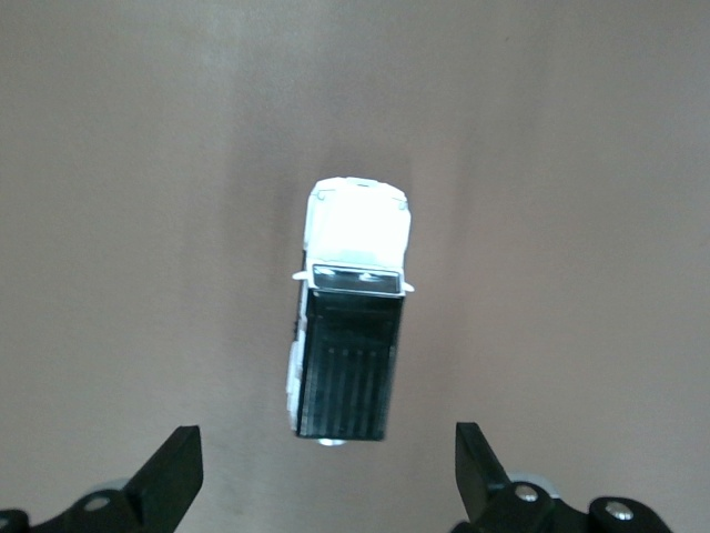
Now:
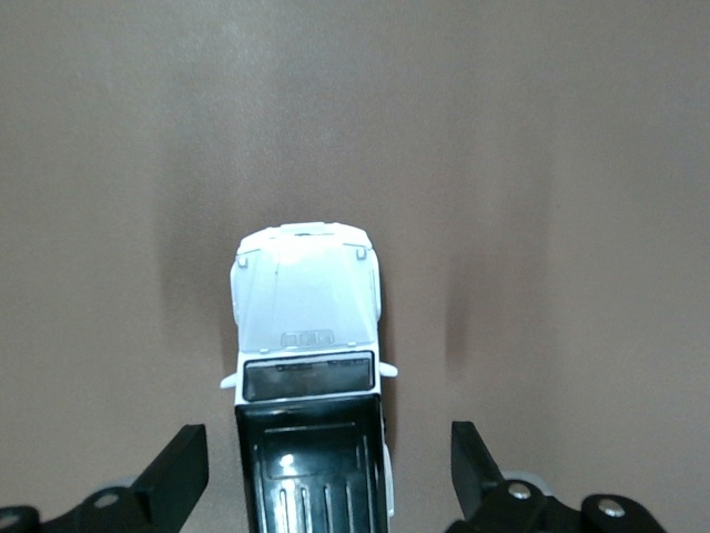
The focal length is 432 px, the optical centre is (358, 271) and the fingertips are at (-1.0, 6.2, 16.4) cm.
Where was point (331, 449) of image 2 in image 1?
[366, 326]
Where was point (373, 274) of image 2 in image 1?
[407, 222]
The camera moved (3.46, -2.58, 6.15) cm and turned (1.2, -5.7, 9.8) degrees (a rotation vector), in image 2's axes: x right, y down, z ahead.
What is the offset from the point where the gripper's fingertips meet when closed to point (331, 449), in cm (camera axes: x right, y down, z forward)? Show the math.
In image 1: (366, 326)
Lens distortion: small
Corrected for the turn = (366, 326) rotated by (-1.2, 5.7, -9.8) degrees = (419, 330)
Shift in y = 330 − 449 = -119 px
Pixels from centre = 330 − 271 = 59 px
Depth = (focal length × move down − pixels from centre × move ahead) / shift = (432 × (-2.58) − 59 × 6.15) / (-119) = (-1114.56 − 362.85) / (-119) = -1477.41 / (-119) = 12.4 cm
Right of the camera = (x − centre x) × depth / focal length = (331 − 358) × 12.4 / 432 = -0.8 cm
Down from the camera = (y − centre y) × depth / focal length = (449 − 271) × 12.4 / 432 = 5.1 cm
Offset = (right, down, depth) − fingertips = (-0.8, 5.1, 12.4) − (-1.0, 6.2, 16.4) = (0.2, -1.1, -4.0) cm
Would the fingertips close on that exact spot? maybe
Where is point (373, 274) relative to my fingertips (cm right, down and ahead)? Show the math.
In image 1: (407, 222)
Lens distortion: small
Corrected for the turn = (407, 222) rotated by (-1.2, 5.7, -9.8) degrees = (442, 219)
Shift in x = 442 − 373 = 69 px
Pixels from centre = 442 − 358 = 84 px
Depth = (focal length × move right − pixels from centre × move ahead) / shift = (432 × 3.46 − 84 × 6.15) / 69 = (1494.72 − 516.6) / 69 = 978.12 / 69 = 14.2 cm
Right of the camera = (x − centre x) × depth / focal length = (373 − 358) × 14.2 / 432 = 0.5 cm
Down from the camera = (y − centre y) × depth / focal length = (274 − 271) × 14.2 / 432 = 0.1 cm
Offset = (right, down, depth) − fingertips = (0.5, 0.1, 14.2) − (-1.0, 6.2, 16.4) = (1.5, -6.1, -2.2) cm
Would the fingertips close on that exact spot? no
